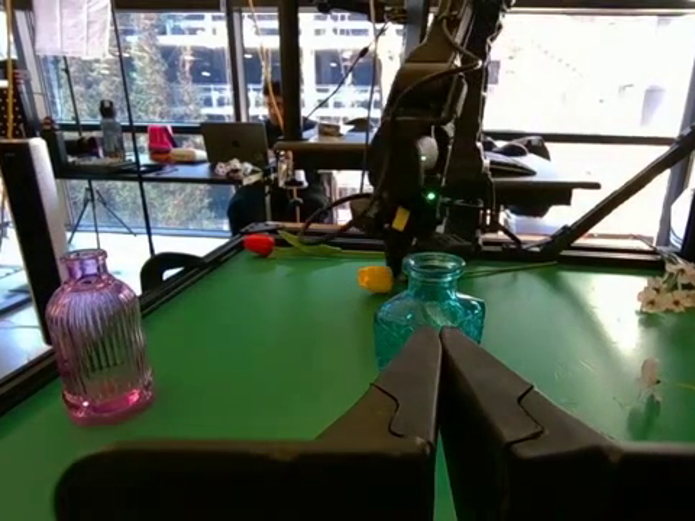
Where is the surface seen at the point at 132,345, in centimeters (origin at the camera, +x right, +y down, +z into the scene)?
(-16.4, 6.5, 37.8)

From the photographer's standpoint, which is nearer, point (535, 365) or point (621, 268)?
point (535, 365)

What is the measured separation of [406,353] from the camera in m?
0.087

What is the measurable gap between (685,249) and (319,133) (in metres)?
0.912

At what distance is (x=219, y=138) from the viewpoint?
244.0 cm

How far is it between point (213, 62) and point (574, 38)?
8.243 ft

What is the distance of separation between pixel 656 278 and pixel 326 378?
0.535 m

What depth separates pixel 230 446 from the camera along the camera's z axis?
0.036 meters

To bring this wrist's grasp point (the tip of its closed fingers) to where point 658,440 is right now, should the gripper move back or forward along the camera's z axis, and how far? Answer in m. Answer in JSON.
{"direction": "forward", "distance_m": 0.227}

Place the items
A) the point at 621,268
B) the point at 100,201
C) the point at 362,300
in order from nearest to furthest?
the point at 362,300
the point at 621,268
the point at 100,201

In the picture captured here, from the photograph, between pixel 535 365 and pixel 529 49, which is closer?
pixel 535 365

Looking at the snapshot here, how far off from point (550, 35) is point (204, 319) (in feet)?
11.231

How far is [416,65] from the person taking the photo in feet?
1.715

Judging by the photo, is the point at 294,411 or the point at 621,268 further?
the point at 621,268

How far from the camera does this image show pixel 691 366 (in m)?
0.433

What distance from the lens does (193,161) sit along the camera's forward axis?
2495mm

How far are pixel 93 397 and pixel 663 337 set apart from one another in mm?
559

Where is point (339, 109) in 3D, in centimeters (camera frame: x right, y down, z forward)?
(-4.9, -106.3, 333.0)

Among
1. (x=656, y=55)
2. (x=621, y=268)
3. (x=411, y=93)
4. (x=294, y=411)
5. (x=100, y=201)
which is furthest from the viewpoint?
(x=100, y=201)

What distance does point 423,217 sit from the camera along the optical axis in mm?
546

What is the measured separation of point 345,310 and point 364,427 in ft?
1.670

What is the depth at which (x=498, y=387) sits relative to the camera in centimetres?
7.1

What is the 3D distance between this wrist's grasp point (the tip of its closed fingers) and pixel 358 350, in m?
0.377

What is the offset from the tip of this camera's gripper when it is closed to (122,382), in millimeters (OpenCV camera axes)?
(-194, 74, 270)

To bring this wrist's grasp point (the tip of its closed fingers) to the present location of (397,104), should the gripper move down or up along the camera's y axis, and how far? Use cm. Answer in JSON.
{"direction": "up", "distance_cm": 19.0}

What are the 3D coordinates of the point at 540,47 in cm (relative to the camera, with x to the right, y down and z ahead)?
(134.9, -149.3, 315.2)

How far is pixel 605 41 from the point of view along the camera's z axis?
306.1 cm
